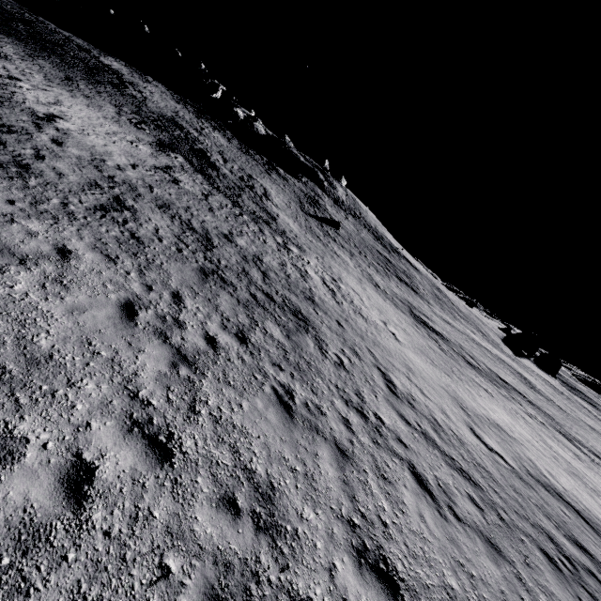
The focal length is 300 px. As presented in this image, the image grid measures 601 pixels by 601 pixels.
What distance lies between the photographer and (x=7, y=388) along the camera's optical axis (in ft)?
13.1

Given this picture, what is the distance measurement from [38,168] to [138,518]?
39.8 ft

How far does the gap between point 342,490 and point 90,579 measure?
412 centimetres

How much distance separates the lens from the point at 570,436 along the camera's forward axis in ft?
80.0

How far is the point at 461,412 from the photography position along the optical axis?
13.9 metres

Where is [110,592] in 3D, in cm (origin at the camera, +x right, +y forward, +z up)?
(-190, 300, -291)

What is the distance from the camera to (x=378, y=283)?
3262 centimetres

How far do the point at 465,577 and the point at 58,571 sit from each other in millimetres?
6671

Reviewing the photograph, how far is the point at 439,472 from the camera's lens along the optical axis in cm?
833

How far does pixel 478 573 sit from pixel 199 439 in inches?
243

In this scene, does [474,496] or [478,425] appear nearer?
[474,496]

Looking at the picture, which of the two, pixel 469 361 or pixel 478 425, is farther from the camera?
pixel 469 361

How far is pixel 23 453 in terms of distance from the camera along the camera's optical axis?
3.52 m

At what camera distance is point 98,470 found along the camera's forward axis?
3.80 metres

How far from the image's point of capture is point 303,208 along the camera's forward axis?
40.2 metres

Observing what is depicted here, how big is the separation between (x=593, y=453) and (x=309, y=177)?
54.9 metres

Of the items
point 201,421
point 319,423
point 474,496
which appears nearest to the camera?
point 201,421

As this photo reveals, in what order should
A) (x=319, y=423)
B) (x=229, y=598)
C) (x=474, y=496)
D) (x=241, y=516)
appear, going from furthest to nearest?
1. (x=474, y=496)
2. (x=319, y=423)
3. (x=241, y=516)
4. (x=229, y=598)

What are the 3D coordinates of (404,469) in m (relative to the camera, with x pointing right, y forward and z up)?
(2.61, 7.56, -4.24)

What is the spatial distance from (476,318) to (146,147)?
232ft

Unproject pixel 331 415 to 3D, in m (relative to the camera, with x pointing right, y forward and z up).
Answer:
(0.81, 7.75, -2.97)

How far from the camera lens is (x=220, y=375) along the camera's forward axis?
6.64 meters

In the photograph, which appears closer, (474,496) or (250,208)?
(474,496)
